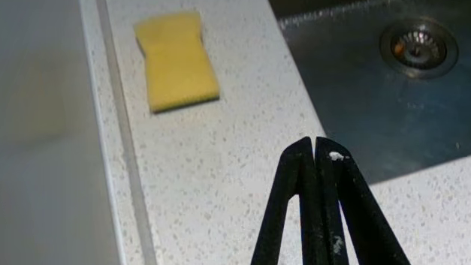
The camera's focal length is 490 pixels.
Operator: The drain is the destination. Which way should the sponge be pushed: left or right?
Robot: right
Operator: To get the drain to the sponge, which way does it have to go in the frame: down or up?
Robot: down
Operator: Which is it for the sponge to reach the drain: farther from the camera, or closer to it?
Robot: farther
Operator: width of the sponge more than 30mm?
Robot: yes
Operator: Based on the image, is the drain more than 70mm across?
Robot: yes
